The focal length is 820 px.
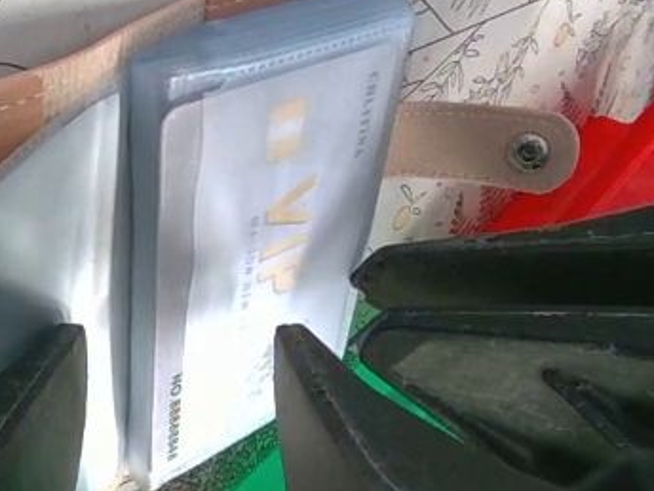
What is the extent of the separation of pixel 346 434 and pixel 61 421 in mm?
44

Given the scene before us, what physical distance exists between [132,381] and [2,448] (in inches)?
2.97

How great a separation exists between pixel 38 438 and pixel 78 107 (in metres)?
0.048

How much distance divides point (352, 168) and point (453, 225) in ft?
0.429

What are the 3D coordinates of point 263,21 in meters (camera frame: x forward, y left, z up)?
(0.143, 0.012, 0.039)

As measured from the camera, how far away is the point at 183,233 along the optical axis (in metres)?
0.138

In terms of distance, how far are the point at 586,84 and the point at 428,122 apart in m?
0.140

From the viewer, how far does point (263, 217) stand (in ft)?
0.489

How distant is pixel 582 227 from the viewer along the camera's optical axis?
0.184m

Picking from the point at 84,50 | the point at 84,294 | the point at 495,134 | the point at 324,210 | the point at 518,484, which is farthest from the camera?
the point at 495,134

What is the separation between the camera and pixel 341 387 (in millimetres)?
110

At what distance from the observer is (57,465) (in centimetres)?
10.9

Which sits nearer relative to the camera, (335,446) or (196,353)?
(335,446)

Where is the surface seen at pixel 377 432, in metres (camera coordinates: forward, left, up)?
(0.094, -0.005, -0.021)

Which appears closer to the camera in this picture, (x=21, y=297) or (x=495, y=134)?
(x=21, y=297)

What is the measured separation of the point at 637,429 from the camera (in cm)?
16.8

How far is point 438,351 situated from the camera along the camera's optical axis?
0.165 m

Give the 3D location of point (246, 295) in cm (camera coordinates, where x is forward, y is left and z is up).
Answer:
(15.8, 1.6, -1.0)

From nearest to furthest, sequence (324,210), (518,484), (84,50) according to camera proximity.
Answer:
(518,484) → (84,50) → (324,210)

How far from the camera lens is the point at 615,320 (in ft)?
0.527

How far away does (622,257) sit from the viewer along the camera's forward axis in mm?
180

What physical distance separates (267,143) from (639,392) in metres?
0.085

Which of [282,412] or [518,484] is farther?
[282,412]
